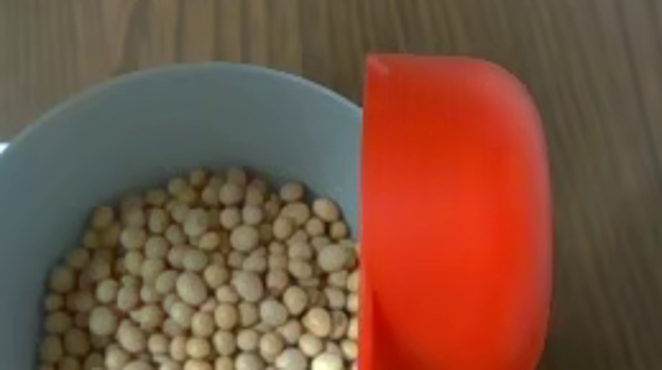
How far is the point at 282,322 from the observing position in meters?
0.217

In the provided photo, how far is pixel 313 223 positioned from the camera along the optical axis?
233 mm

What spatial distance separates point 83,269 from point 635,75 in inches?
8.69

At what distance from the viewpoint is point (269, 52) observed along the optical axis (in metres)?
0.314

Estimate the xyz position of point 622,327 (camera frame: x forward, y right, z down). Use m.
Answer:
(0.281, 0.100, 0.049)

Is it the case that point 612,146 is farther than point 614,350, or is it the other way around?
point 612,146

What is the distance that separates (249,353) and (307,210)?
1.73 inches

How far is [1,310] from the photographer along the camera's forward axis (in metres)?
0.206

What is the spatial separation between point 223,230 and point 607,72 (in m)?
0.176

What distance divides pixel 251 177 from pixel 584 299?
4.96 inches

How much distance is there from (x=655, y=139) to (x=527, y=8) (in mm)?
72

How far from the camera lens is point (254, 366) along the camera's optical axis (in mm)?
214

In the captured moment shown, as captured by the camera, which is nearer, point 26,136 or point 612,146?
point 26,136

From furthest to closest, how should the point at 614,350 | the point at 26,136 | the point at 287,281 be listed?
the point at 614,350 → the point at 287,281 → the point at 26,136

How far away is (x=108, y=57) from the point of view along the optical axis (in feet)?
1.009

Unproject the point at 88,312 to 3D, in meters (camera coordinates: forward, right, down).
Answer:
(0.220, -0.064, 0.034)

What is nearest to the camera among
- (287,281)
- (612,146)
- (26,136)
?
(26,136)

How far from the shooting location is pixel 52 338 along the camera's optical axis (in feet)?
0.720

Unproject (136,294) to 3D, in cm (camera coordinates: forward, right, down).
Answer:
(22.0, -5.1, 2.9)

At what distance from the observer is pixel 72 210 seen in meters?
0.226

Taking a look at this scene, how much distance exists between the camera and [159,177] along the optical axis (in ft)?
0.785
